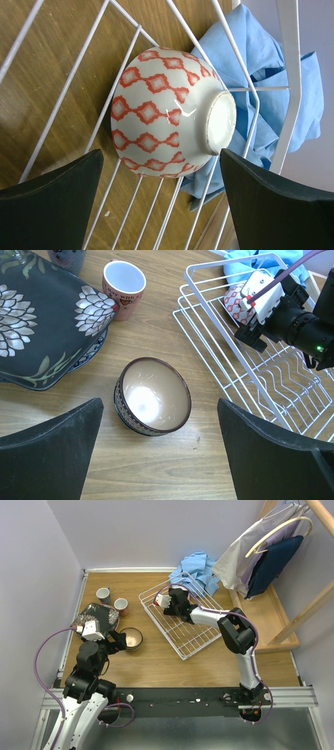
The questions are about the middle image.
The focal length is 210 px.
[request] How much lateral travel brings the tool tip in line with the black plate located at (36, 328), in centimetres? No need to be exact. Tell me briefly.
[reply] Approximately 18 centimetres left.
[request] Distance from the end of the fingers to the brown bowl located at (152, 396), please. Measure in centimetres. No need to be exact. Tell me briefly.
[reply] 16 centimetres away.
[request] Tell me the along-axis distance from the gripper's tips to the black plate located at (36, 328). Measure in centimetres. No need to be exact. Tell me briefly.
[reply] Around 15 centimetres to go.
